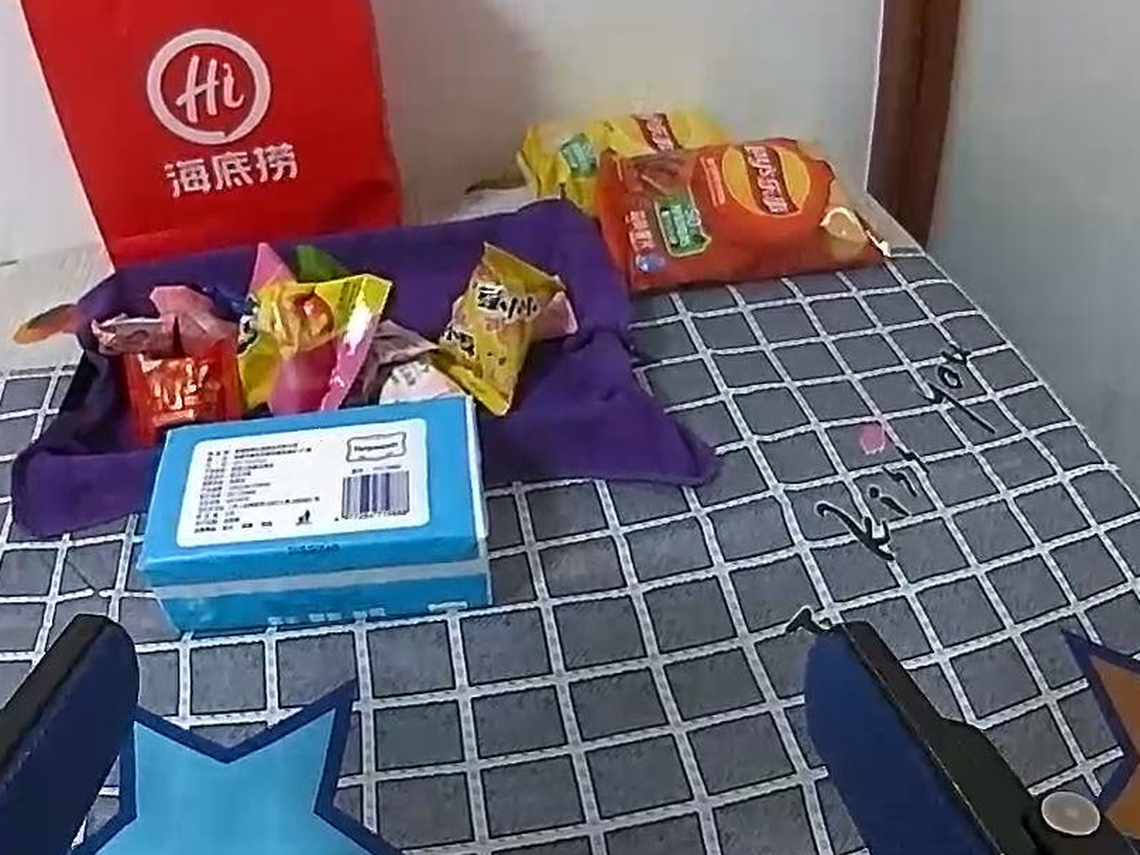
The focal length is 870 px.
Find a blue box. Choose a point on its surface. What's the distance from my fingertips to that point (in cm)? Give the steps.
Where the fingertips would meet: pixel (480, 625), depth ≈ 12.9 cm
Blue box: pixel (357, 511), depth ≈ 37.1 cm
Ahead = object depth − fingertip depth = 37.1 − 12.9 = 24.2 cm
Right of the fingertips ≈ -5.1 cm
Down from the fingertips ≈ 1.8 cm
Distance = √(ahead² + right² + down²) = √(24.2² + (-5.1)² + 1.8²) = 24.8 cm
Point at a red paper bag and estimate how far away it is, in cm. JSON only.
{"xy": [209, 40], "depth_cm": 51.5}
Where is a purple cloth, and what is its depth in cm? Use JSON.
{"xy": [577, 415], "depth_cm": 43.8}
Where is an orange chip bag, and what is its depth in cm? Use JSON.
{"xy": [765, 205], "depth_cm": 55.7}
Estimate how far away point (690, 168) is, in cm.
56.7
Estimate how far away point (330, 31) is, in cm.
52.5
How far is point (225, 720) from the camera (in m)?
0.357
